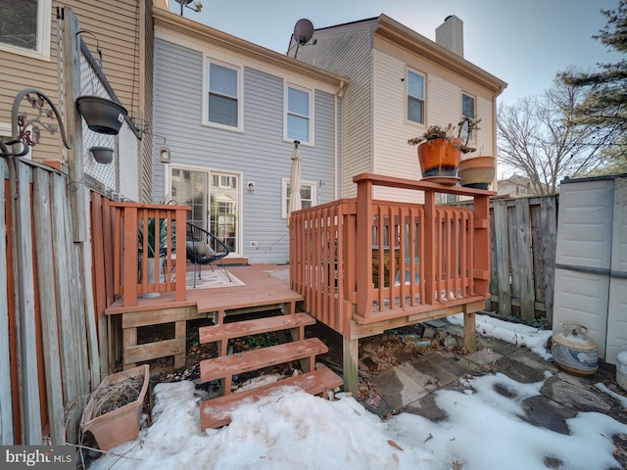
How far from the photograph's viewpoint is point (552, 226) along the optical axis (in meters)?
2.98

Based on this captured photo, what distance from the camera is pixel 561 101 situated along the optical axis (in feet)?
28.3

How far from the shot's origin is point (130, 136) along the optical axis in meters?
3.75

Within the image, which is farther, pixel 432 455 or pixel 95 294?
pixel 95 294

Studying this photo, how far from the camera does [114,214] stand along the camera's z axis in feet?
8.09

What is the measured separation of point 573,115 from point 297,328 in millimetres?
3327

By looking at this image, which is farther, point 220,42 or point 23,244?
point 220,42

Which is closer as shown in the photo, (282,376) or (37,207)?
(37,207)

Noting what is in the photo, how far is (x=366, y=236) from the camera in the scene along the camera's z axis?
190 cm

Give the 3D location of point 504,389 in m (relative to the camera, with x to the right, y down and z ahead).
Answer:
(1.57, 1.27, 2.06)

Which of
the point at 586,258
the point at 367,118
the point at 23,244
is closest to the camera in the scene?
the point at 23,244

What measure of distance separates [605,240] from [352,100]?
19.7ft

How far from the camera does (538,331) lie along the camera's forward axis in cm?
289

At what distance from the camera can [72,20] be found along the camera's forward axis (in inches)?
70.6

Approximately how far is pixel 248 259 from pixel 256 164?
2.27m

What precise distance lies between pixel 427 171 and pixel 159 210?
8.23 ft

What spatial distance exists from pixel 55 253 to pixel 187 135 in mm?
4584

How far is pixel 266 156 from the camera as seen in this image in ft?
19.9

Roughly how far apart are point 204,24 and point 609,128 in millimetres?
6568

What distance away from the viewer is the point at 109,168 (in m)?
2.82

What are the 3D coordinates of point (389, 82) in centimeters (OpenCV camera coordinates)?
(193, -386, 634)

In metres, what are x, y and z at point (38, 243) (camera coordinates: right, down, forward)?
(-1.42, 0.04, 1.29)

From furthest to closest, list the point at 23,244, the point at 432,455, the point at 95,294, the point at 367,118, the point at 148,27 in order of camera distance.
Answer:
the point at 367,118
the point at 148,27
the point at 95,294
the point at 432,455
the point at 23,244
